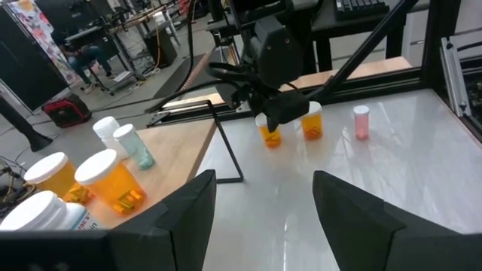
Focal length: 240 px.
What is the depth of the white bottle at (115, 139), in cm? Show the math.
Actual size ≈ 6.5 cm
Endpoints: (100, 119), (128, 156)
Apparent size = √((128 - 100)² + (156 - 119)²) = 46 px
Distance = focal length · actual size / apparent size = 240 · 6.5 / 46 = 33.9 cm
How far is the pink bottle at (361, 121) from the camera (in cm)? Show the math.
Actual size ≈ 6.6 cm
Endpoints: (361, 105), (361, 139)
Apparent size = 139 - 105 = 34 px
Distance = focal length · actual size / apparent size = 240 · 6.6 / 34 = 46.6 cm
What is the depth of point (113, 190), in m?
0.253
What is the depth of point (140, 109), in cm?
306.2
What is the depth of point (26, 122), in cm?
307.3
